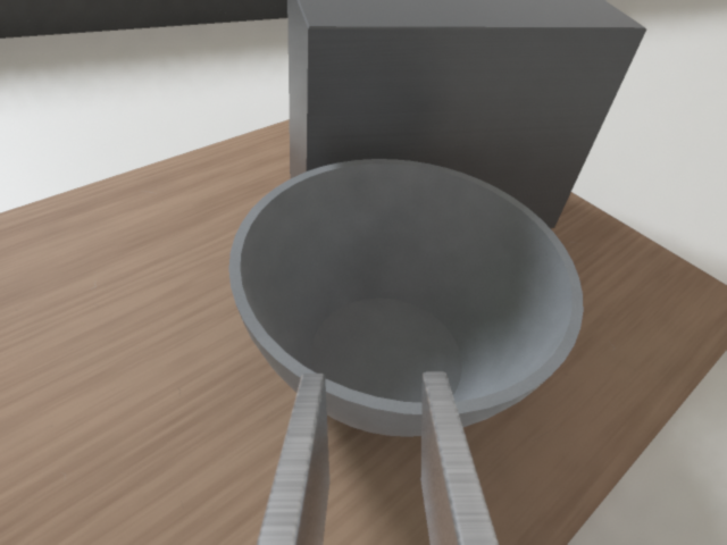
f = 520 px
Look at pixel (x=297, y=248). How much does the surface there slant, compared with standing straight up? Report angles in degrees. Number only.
23

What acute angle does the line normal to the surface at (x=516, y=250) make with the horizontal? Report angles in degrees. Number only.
17

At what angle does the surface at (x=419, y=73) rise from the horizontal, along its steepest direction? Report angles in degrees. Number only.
90

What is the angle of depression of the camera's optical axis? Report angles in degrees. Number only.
45

